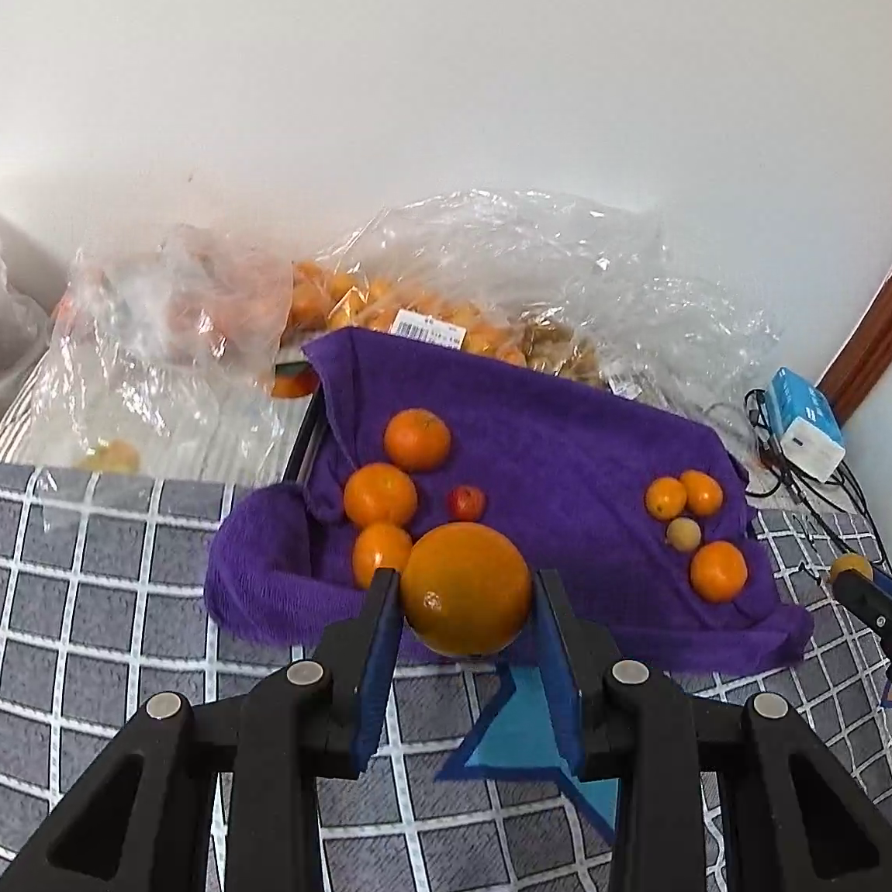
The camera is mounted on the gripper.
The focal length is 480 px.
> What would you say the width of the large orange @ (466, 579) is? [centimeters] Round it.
3 centimeters.
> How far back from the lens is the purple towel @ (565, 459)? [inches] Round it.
14 inches.
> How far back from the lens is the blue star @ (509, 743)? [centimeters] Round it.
21 centimeters.
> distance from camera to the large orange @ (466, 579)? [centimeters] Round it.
11 centimeters.
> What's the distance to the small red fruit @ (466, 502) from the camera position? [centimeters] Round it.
27 centimeters.
